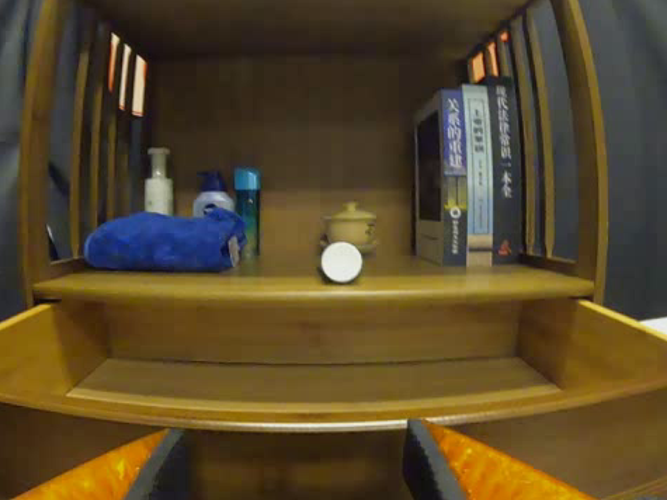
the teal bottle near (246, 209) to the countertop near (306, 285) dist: 12.9 in
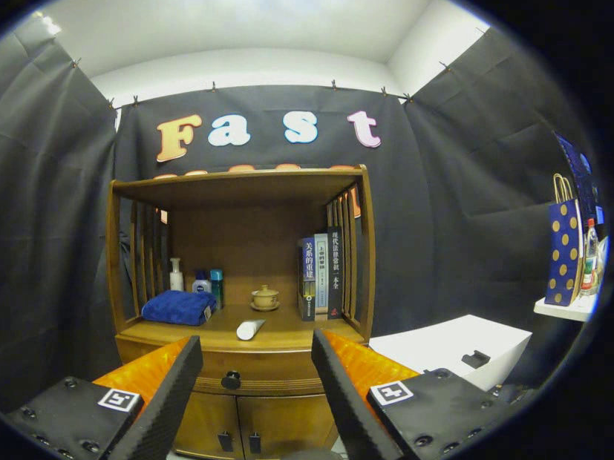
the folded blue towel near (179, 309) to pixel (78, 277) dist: 33.3 in
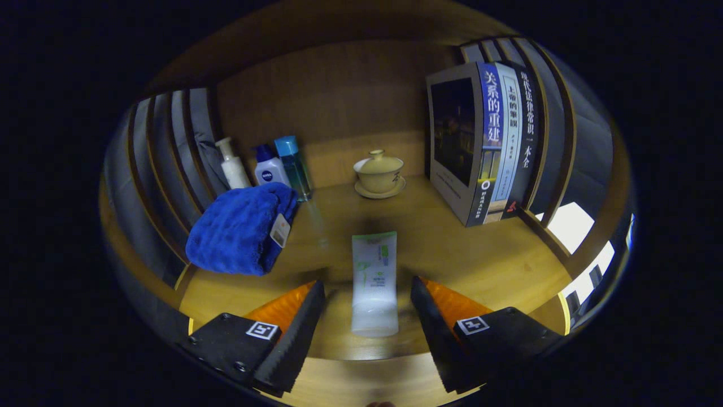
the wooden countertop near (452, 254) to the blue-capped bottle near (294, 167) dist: 12.6 in
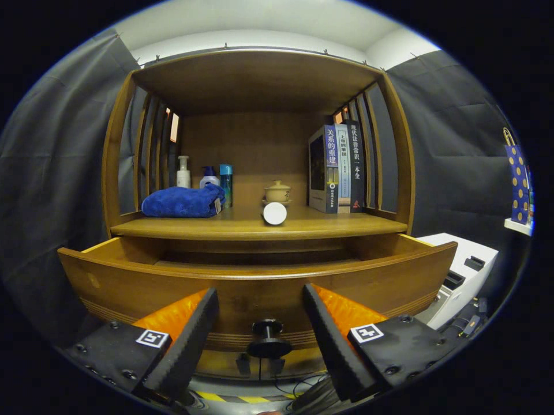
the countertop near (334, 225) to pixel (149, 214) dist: 15.6 in
